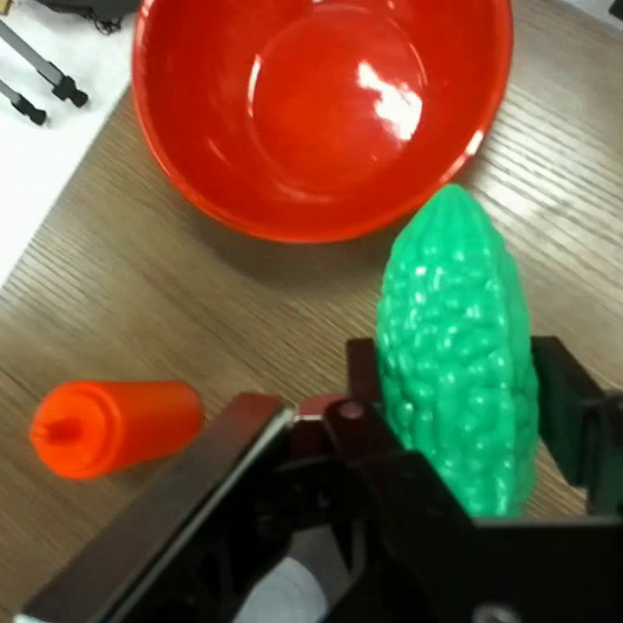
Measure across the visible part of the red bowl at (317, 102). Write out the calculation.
Physical size: about 15.0 cm
Edge pixels: (140, 121), (491, 121)
Apparent size = 491 - 140 = 351 px
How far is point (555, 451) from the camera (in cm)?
15.3
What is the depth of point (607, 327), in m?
0.288
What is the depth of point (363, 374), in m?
0.146
